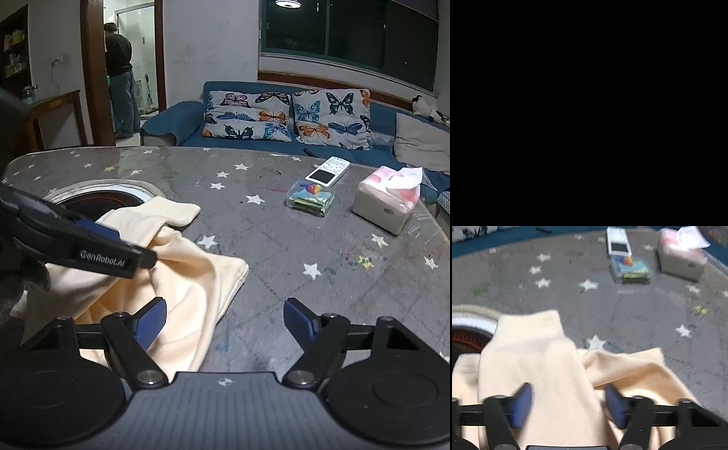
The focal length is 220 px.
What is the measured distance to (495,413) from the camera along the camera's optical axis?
0.080m

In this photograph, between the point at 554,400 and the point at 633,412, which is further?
the point at 554,400

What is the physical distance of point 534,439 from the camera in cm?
13.1

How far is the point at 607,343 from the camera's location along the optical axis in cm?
25.1

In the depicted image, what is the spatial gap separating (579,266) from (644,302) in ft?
0.442

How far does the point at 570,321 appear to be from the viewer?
0.271 meters

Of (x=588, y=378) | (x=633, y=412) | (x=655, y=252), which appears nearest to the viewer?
(x=633, y=412)

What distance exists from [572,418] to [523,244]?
16.02 inches

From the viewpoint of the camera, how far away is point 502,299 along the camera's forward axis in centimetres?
29.1

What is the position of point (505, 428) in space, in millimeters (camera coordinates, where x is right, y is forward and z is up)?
(-30, 70, -34)

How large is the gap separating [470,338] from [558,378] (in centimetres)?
14.8

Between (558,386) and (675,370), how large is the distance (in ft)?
0.463

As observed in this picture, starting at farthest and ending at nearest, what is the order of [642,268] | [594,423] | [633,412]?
[642,268]
[594,423]
[633,412]

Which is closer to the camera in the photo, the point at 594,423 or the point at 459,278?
the point at 594,423

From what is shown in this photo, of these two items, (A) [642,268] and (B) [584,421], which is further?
(A) [642,268]

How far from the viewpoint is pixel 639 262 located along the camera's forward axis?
366mm

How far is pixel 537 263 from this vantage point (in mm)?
369

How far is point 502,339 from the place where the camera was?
209mm

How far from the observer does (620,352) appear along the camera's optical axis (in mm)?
243

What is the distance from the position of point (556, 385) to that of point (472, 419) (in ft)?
0.281

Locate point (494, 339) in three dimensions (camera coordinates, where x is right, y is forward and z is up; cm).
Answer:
(-9.8, 20.9, -0.2)

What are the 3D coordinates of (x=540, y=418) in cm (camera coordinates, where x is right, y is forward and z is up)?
(-3.4, 14.4, -5.8)
